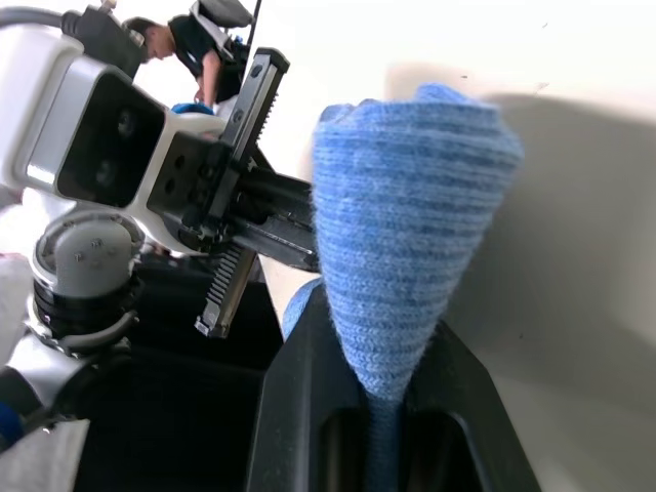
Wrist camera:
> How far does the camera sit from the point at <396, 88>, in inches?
6.5 inches
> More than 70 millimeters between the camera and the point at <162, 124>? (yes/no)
yes
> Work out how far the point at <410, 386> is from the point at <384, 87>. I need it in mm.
145 millimeters
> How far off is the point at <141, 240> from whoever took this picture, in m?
0.276 meters
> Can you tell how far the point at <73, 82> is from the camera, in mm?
115 millimeters
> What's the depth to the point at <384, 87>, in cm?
17.3 centimeters
